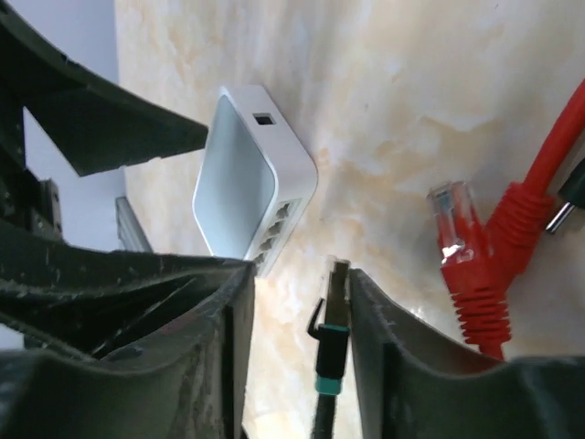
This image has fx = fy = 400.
Relative to the end effector, the red plug at (x=472, y=272) falls on the right.
The approach depth from the fingertips to the small white box at (x=256, y=183) is about 5.5 centimeters.
To reach the small white box at (x=256, y=183), the hand has to go left.
